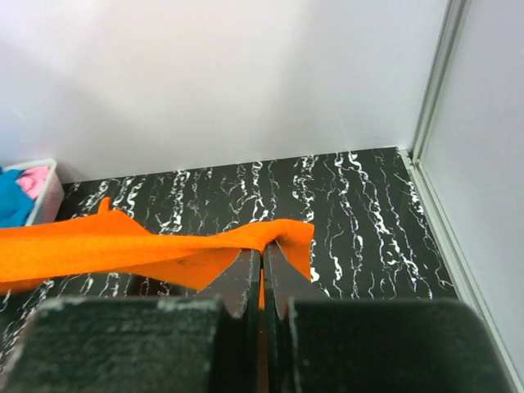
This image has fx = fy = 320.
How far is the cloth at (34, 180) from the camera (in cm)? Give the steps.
Physical size ≈ 8.9 cm
Opposite edges: (24, 191), (48, 167)
Size in the image = √((48 − 24)² + (191 − 167)²) = 34 px
Depth = focal length × physical size ÷ size in the image = 320 × 8.9 ÷ 34 = 83.8 cm
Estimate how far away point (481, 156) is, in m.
0.56
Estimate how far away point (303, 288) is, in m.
0.09
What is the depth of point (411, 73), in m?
0.69
